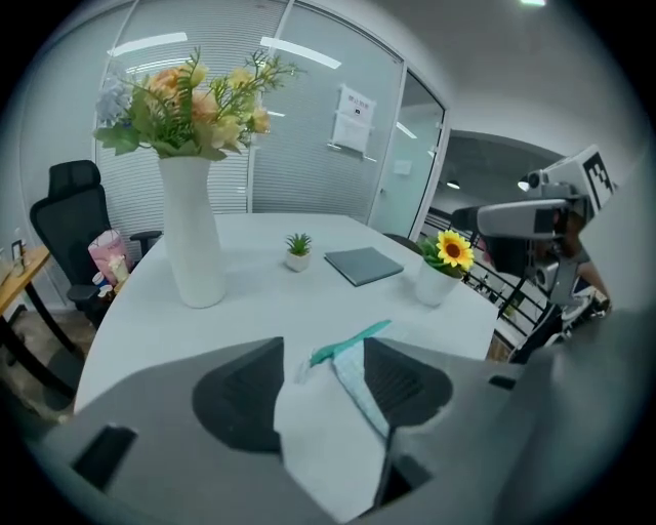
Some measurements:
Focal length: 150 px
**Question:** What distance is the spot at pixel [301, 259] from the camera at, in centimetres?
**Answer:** 35.6 cm

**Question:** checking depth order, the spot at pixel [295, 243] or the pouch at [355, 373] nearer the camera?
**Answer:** the pouch at [355, 373]

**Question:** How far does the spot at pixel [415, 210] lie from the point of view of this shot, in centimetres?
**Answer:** 189.8 cm

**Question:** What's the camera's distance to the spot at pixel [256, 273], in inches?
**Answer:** 13.4 in

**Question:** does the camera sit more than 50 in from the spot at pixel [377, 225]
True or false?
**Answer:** true

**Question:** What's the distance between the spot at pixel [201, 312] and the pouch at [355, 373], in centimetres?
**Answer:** 26.0 cm

